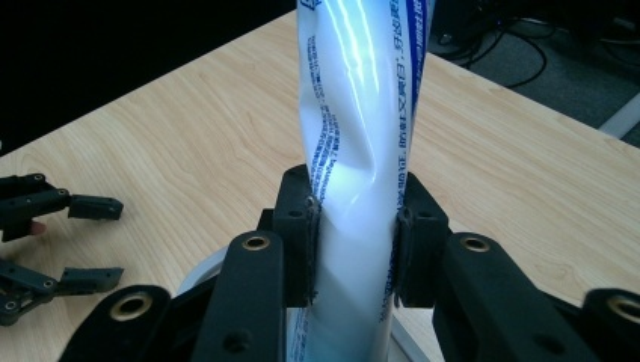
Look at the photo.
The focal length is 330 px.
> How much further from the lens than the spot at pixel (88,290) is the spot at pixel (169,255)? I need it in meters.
Roughly 0.041 m farther from the camera.
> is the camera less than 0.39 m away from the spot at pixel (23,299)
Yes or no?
Yes
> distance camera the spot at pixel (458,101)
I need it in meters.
0.364 m.
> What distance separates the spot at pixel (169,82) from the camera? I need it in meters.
Estimated at 0.425 m.
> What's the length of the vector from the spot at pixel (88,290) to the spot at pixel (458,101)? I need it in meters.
Approximately 0.386 m.
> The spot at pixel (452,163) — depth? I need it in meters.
About 0.313 m from the camera.
